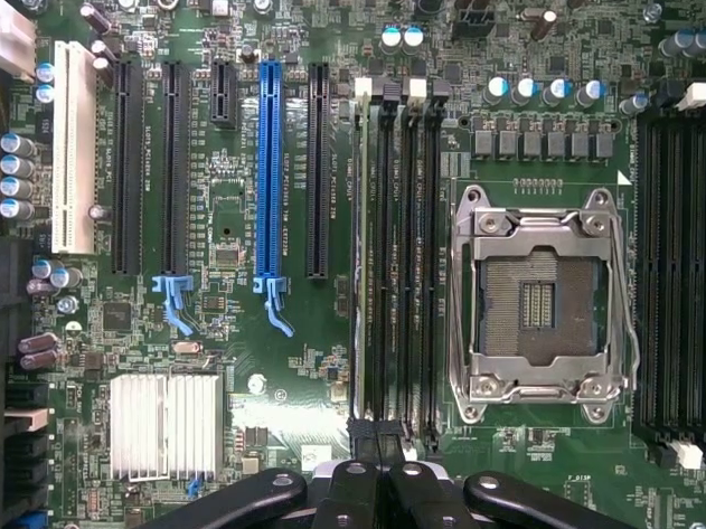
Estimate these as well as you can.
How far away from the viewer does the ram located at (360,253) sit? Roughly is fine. Around 171 millimeters
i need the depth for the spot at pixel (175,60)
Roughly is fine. Around 184 millimeters
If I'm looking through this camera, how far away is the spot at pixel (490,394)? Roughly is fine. Around 189 millimeters
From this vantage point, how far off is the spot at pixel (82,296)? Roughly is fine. Around 192 millimeters
